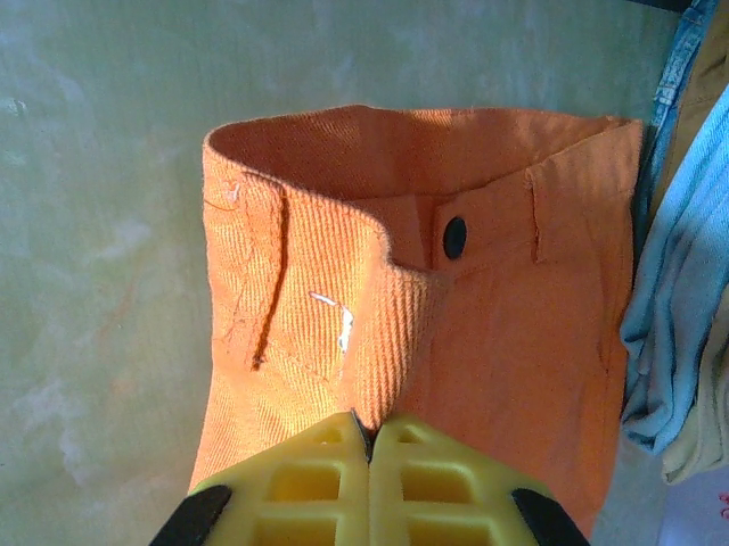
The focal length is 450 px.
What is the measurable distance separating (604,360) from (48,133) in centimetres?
36.0

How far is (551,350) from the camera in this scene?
290 mm

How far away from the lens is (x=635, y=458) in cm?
49.4

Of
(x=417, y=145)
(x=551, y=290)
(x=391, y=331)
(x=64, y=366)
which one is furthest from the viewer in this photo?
(x=551, y=290)

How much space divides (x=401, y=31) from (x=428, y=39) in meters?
0.016

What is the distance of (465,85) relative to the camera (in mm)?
215

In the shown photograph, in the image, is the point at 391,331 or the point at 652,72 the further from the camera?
the point at 652,72

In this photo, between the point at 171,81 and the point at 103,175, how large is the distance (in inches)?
1.45

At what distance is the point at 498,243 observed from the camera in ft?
0.775

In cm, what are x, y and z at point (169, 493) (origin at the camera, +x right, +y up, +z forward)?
(-7.7, -8.7, 17.5)

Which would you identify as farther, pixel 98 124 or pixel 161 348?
pixel 161 348

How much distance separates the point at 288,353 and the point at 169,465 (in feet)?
0.288

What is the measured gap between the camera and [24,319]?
0.134 meters

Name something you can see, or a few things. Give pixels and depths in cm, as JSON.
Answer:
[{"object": "light blue folded cloth", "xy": [684, 286], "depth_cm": 29.4}, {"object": "waistband button", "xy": [455, 238], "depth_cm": 21.3}]

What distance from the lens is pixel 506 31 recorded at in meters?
0.222

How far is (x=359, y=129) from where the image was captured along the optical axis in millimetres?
164

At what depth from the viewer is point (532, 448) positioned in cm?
30.1

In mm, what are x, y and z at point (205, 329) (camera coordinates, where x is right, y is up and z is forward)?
(-60, -21, 168)
